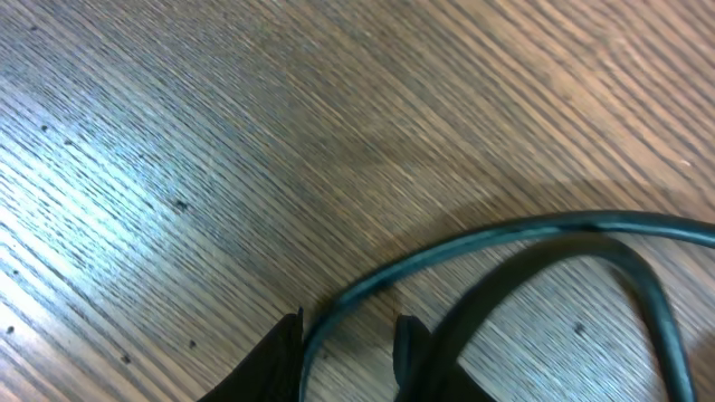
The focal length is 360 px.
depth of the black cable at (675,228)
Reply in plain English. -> 3.5 inches, roughly.
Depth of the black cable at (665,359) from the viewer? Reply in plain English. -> Maybe 3.8 inches.
